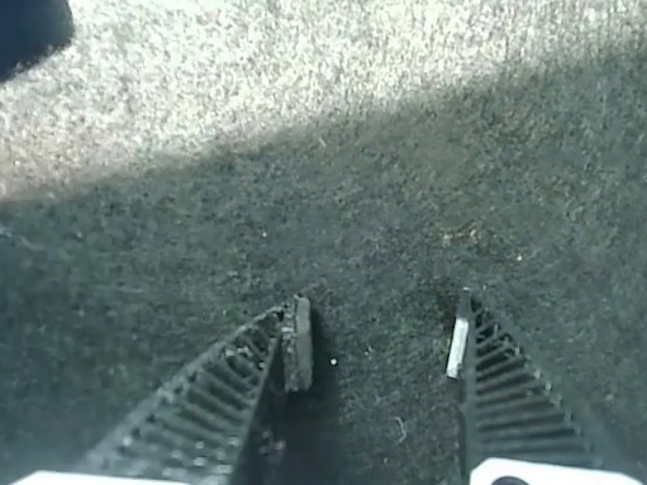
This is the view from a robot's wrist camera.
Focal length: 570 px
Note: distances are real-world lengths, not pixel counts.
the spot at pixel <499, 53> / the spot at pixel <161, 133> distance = 8.5 cm.
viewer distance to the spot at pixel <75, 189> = 14.1 cm.
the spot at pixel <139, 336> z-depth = 14.0 cm.
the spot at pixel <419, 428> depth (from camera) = 14.8 cm.
